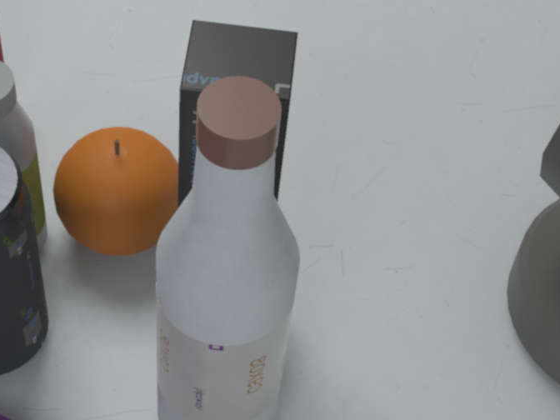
Q: What distance separates the bottle at (227, 267) from the camera in mm? A rough figure will do. Reply in plain English.
A: Its depth is about 470 millimeters.
Q: Is point (248, 42) set back farther from the camera than point (542, 167)? Reply YES or NO.
A: NO
Q: What distance separates the bottle at (227, 267) from point (463, 169) in mm? A rough figure will do. Reply in plain English.
A: approx 284 millimeters
